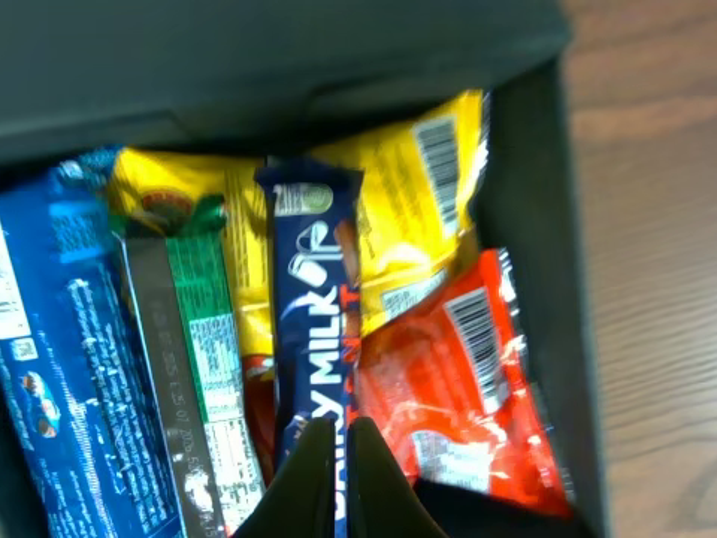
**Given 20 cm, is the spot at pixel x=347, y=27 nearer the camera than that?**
Yes

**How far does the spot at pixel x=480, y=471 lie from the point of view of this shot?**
18.6 cm

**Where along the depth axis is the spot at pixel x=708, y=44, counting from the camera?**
24.0 cm

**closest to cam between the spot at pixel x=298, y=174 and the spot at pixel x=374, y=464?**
The spot at pixel x=374, y=464

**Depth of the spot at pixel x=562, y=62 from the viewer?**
14.6 cm

